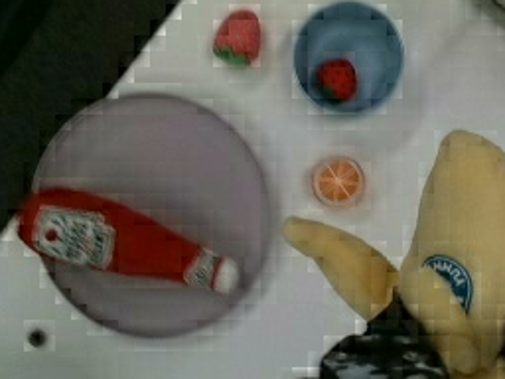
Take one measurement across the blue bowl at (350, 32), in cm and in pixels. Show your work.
Real size ~ 10.7 cm
Opposite edges: (294, 58), (403, 58)
Size in pixels = 403 - 294 = 109 px
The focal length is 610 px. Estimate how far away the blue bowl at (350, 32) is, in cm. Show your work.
Distance from the camera = focal length * real size / size in pixels = 610 * 10.7 / 109 = 59.9 cm
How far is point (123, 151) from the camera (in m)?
0.61
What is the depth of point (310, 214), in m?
0.61
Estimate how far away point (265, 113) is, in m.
0.62
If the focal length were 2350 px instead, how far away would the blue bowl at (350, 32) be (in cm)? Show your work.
Distance from the camera = focal length * real size / size in pixels = 2350 * 10.7 / 109 = 230.7 cm
